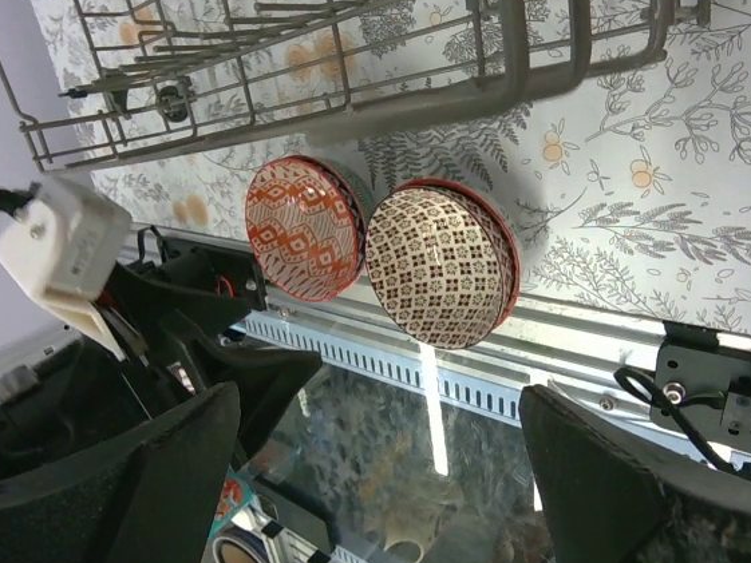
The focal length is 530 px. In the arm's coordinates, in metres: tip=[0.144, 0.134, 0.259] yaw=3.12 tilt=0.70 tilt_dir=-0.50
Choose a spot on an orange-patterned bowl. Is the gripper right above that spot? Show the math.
Orange-patterned bowl: at (304, 237)
Spot straight below the gripper: (627, 139)
Offset right in the image ≈ -0.242 m
Offset up in the image ≈ -0.121 m
Image right, in the arm's axes = (cos(yaw), sin(yaw)) = (cos(3.12), sin(3.12)) = (-1.000, 0.022)
Image up, in the arm's axes = (-sin(yaw), cos(yaw)) = (-0.022, -1.000)
Move = offset right * image right + offset up * image up = -0.242 * (-1.000, 0.022) + (-0.121) * (-0.022, -1.000) = (0.245, 0.116) m
Target = tip + move = (0.144, 0.134) + (0.245, 0.116) = (0.389, 0.250) m
Length of the move = sqrt(0.245^2 + 0.116^2) = 0.271 m
Lined up (within 0.02 m)? 0.271 >= 0.02, so no
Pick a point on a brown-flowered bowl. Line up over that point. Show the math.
Brown-flowered bowl: at (435, 270)
Spot straight below the gripper: (627, 139)
Offset right in the image ≈ -0.081 m
Offset up in the image ≈ -0.082 m
Image right, in the arm's axes = (cos(yaw), sin(yaw)) = (cos(3.12), sin(3.12)) = (-1.000, 0.022)
Image up, in the arm's axes = (-sin(yaw), cos(yaw)) = (-0.022, -1.000)
Move = offset right * image right + offset up * image up = -0.081 * (-1.000, 0.022) + (-0.082) * (-0.022, -1.000) = (0.083, 0.080) m
Target = tip + move = (0.144, 0.134) + (0.083, 0.080) = (0.227, 0.214) m
Length of the move = sqrt(0.083^2 + 0.080^2) = 0.115 m
Lined up to begin with (within 0.02 m)? 0.115 >= 0.02, so no
